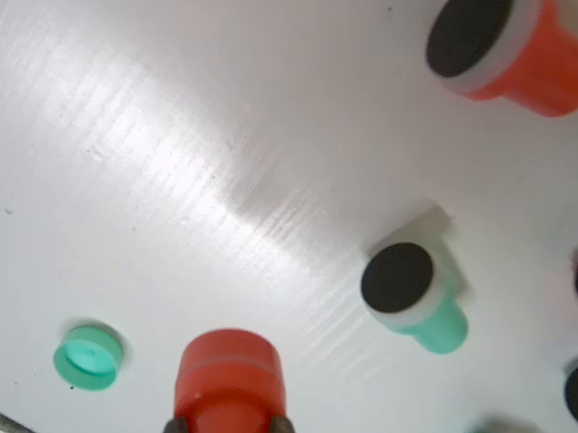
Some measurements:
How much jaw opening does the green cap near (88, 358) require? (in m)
0.026 m
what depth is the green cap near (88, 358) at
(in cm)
17.5 cm
